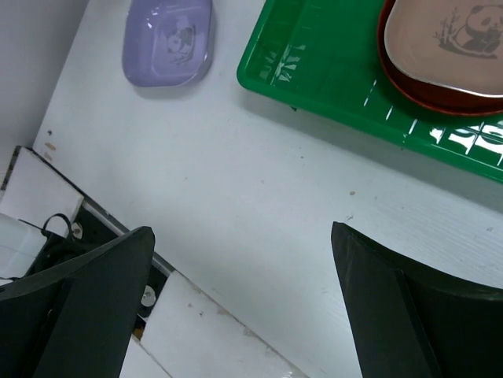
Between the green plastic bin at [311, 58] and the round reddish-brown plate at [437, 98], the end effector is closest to the round reddish-brown plate.
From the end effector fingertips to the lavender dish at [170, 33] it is 399 mm.
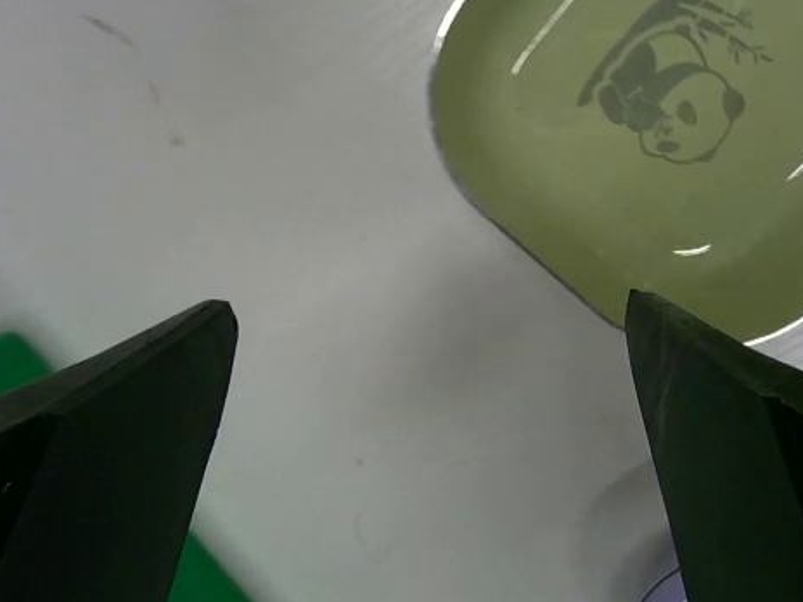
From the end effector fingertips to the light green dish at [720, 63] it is 141 mm.
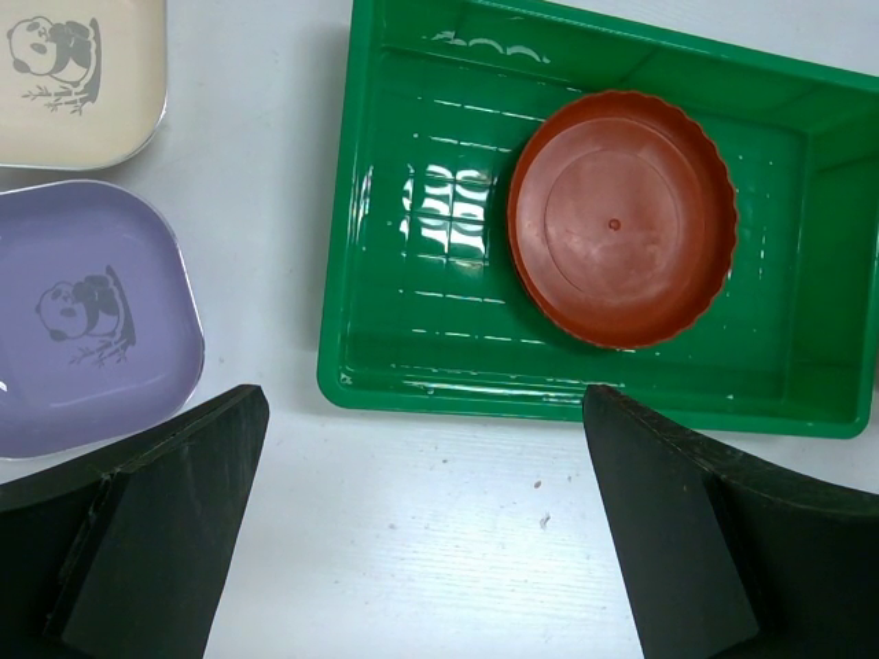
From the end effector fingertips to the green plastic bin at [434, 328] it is 214 mm.
